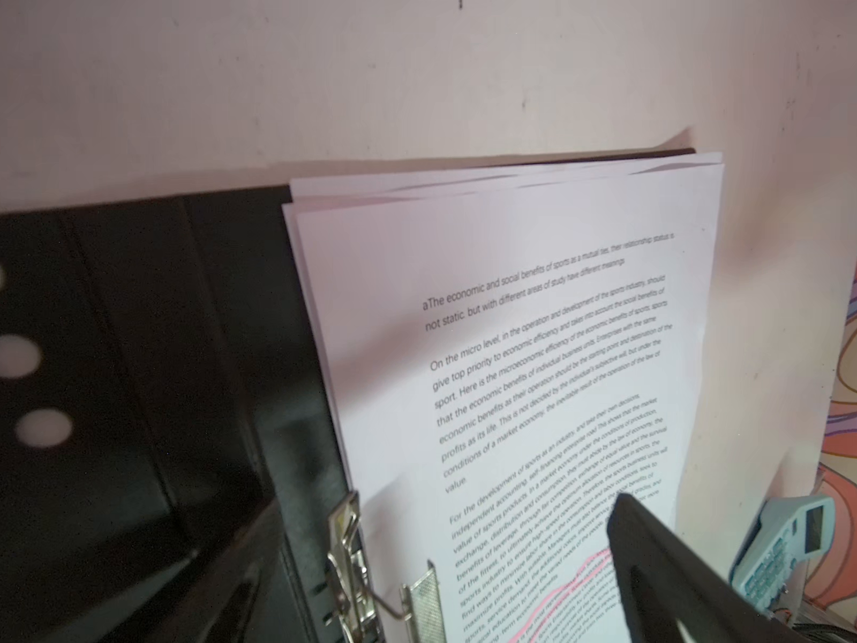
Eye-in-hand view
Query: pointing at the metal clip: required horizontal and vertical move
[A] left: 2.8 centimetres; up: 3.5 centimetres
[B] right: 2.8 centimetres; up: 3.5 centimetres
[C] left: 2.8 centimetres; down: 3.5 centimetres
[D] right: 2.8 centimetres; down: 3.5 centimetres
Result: [C] left: 2.8 centimetres; down: 3.5 centimetres
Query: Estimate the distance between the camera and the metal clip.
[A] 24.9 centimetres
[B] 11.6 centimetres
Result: [B] 11.6 centimetres
